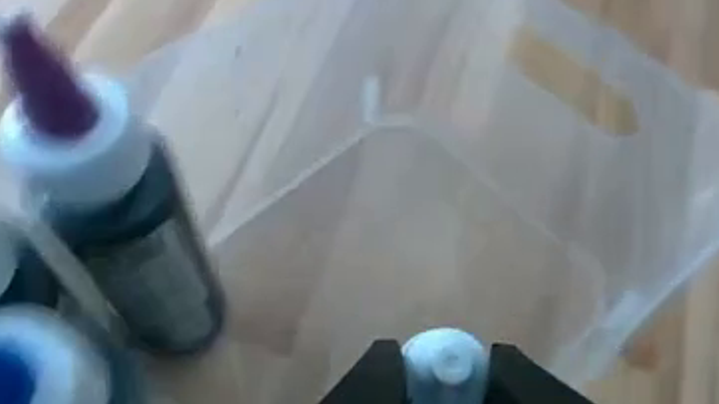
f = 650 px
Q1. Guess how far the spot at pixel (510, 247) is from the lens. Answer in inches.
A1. 9.7 inches

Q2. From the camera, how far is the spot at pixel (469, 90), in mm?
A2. 292 millimeters

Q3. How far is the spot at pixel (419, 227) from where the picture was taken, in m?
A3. 0.251 meters

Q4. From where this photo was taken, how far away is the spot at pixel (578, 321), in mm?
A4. 230 millimeters

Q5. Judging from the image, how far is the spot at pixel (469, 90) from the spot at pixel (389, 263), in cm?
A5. 9.6 centimeters

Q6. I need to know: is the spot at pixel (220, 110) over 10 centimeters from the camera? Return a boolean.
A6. True

